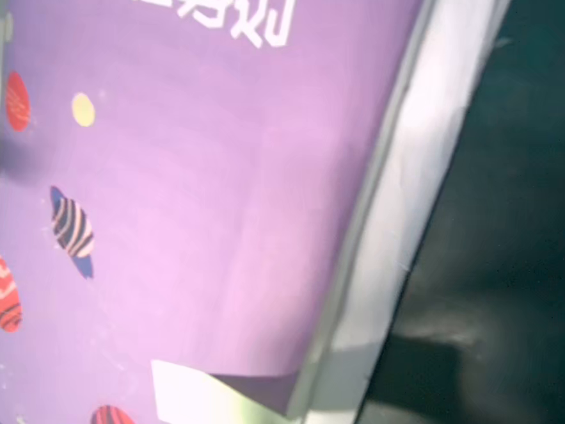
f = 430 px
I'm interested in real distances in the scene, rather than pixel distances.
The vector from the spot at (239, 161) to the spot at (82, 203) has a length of 7.2 centimeters.
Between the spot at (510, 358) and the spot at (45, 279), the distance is 17.1 centimeters.
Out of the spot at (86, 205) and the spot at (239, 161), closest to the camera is the spot at (239, 161).
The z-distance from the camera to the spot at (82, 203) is 16.2 centimeters.
